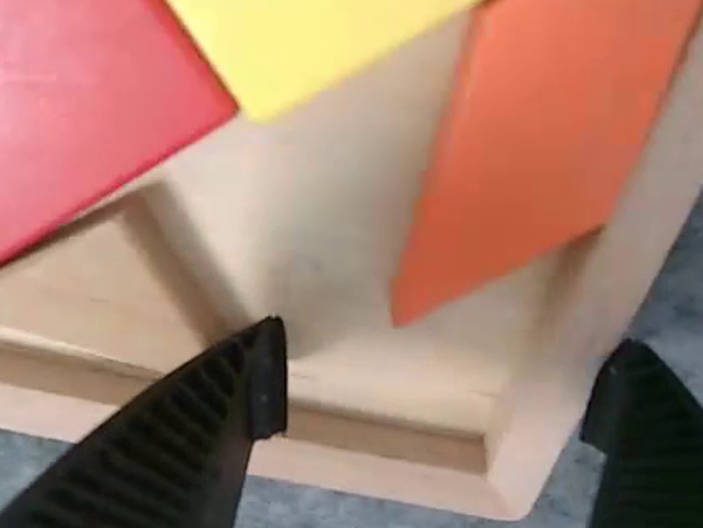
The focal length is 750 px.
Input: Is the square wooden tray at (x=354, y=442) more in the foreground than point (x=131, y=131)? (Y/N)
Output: N
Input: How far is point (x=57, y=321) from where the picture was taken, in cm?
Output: around 11.8 centimetres
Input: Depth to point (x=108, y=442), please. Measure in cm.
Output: around 9.4 centimetres
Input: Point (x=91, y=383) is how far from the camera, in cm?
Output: around 12.8 centimetres
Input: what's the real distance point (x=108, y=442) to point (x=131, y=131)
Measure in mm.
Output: around 41 millimetres
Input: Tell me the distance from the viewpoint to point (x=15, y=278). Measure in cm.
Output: around 11.3 centimetres
